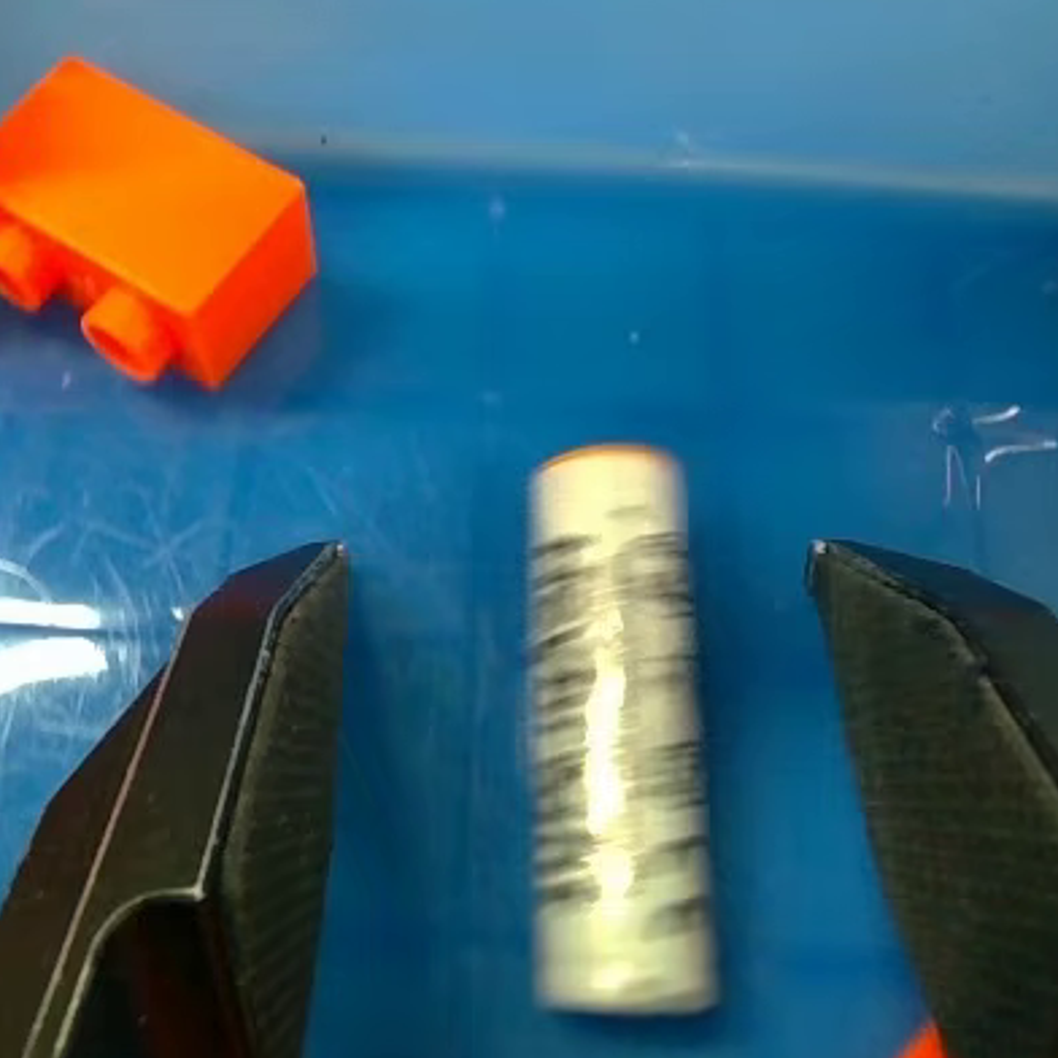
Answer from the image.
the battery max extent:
5cm
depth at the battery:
9cm
